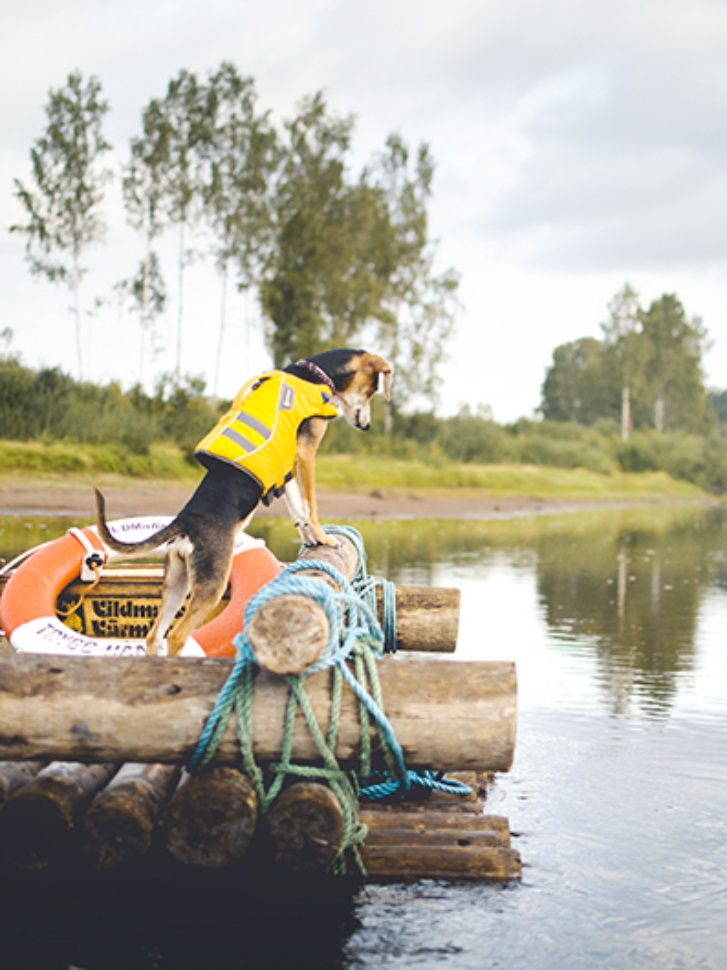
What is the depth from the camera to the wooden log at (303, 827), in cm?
329.3
